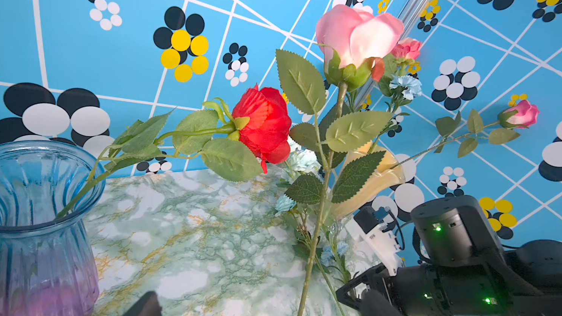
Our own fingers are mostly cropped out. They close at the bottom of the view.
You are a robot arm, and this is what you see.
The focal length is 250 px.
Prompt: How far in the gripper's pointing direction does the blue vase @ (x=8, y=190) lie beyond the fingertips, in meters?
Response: Close to 0.126 m.

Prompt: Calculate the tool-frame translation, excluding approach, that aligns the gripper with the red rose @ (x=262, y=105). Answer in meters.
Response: The gripper should go 0.006 m right and 0.025 m up.

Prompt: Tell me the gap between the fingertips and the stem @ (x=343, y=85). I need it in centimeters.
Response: It measures 17.6 cm.

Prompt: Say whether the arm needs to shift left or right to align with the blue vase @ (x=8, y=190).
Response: Left, judging by the image.

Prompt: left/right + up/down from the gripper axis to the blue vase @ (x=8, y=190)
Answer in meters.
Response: Shift 0.220 m left and 0.034 m down.

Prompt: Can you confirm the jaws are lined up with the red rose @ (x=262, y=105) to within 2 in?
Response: yes

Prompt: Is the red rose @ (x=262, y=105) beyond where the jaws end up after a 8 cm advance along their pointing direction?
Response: yes

